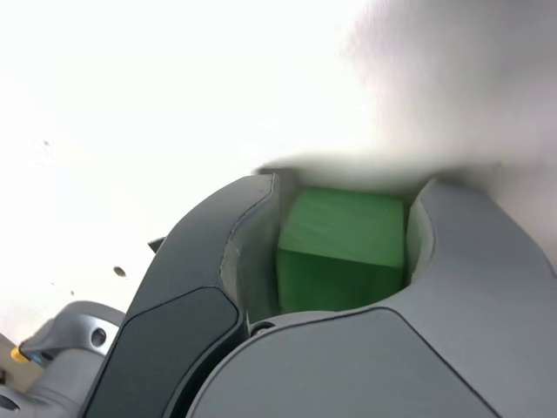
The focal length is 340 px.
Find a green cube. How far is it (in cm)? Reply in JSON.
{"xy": [343, 247], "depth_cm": 10.6}
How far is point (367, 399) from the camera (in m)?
0.049
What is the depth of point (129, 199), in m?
0.175
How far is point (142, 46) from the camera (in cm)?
12.5
